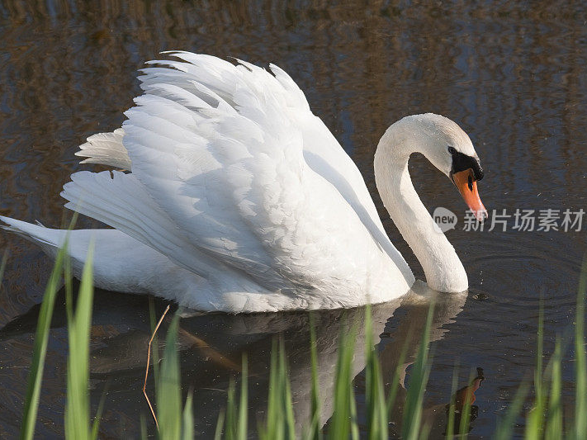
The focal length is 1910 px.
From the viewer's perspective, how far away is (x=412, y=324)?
11605mm

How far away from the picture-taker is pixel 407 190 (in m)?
12.5

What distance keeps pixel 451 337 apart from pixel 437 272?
1169 mm

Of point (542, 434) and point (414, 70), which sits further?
point (414, 70)

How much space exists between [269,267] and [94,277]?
1638mm

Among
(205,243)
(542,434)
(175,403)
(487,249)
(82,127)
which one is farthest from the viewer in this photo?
(82,127)

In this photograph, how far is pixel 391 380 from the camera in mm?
10401

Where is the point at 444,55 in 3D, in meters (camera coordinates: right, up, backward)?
(1.46, 1.59, -18.52)

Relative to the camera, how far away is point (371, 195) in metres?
14.5

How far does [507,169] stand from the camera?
14.7m

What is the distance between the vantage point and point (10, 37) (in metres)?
20.0

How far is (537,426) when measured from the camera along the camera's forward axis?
5386 millimetres

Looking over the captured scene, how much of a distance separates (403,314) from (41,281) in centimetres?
244

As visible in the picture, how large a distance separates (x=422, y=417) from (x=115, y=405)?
1.59 meters

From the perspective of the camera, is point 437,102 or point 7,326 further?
point 437,102

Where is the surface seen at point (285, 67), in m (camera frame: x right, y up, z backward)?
(-0.08, 1.46, -18.27)

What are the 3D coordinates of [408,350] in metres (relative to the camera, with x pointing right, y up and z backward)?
(0.66, -0.75, -11.07)

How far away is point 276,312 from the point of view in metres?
11.8

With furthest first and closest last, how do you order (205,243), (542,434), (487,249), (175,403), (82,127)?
(82,127)
(487,249)
(205,243)
(542,434)
(175,403)

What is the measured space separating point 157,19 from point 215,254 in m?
10.2

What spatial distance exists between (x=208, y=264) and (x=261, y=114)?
109cm

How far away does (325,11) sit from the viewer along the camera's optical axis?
817 inches
